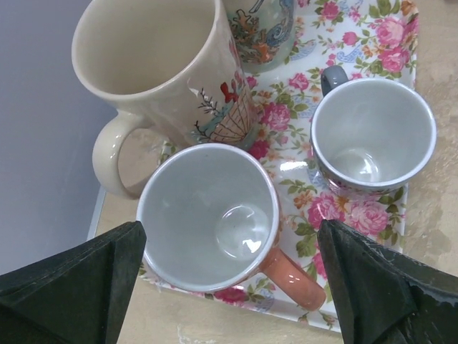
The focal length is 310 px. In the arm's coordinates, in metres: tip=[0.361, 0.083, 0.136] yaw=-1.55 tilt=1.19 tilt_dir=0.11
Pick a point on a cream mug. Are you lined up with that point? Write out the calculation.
Cream mug: at (154, 55)
Spot straight below the gripper: (271, 252)
Offset right in the picture ≈ -0.060 m
Offset up in the picture ≈ 0.120 m
Picture right, in the arm's axes = (cos(yaw), sin(yaw)) = (cos(-1.55), sin(-1.55)) = (0.021, -1.000)
Picture up, in the arm's axes = (-sin(yaw), cos(yaw)) = (1.000, 0.021)
Move = offset right × picture right + offset up × picture up = -0.060 × (0.021, -1.000) + 0.120 × (1.000, 0.021) = (0.119, 0.063) m
New position = tip + move = (0.361, 0.083) + (0.119, 0.063) = (0.480, 0.146) m
Distance to move = √(0.119² + 0.063²) = 0.135 m
Lined up (within 0.02 m)? 0.135 ≥ 0.02, so no
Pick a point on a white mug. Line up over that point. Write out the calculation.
White mug: at (209, 206)
Spot straight below the gripper: (271, 252)
Offset right in the picture ≈ -0.041 m
Offset up in the picture ≈ 0.033 m
Picture right, in the arm's axes = (cos(yaw), sin(yaw)) = (cos(-1.55), sin(-1.55)) = (0.021, -1.000)
Picture up, in the arm's axes = (-sin(yaw), cos(yaw)) = (1.000, 0.021)
Move = offset right × picture right + offset up × picture up = -0.041 × (0.021, -1.000) + 0.033 × (1.000, 0.021) = (0.032, 0.042) m
New position = tip + move = (0.361, 0.083) + (0.032, 0.042) = (0.393, 0.125) m
Distance to move = √(0.032² + 0.042²) = 0.053 m
Lined up before the move (within 0.02 m)? 0.053 ≥ 0.02, so no
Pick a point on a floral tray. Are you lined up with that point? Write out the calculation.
Floral tray: at (356, 34)
Spot straight below the gripper: (271, 252)
Offset right in the picture ≈ 0.091 m
Offset up in the picture ≈ 0.202 m
Picture right, in the arm's axes = (cos(yaw), sin(yaw)) = (cos(-1.55), sin(-1.55)) = (0.021, -1.000)
Picture up, in the arm's axes = (-sin(yaw), cos(yaw)) = (1.000, 0.021)
Move = offset right × picture right + offset up × picture up = 0.091 × (0.021, -1.000) + 0.202 × (1.000, 0.021) = (0.204, -0.087) m
New position = tip + move = (0.361, 0.083) + (0.204, -0.087) = (0.565, -0.004) m
Distance to move = √(0.204² + (-0.087)²) = 0.222 m
Lined up (within 0.02 m)? 0.222 ≥ 0.02, so no
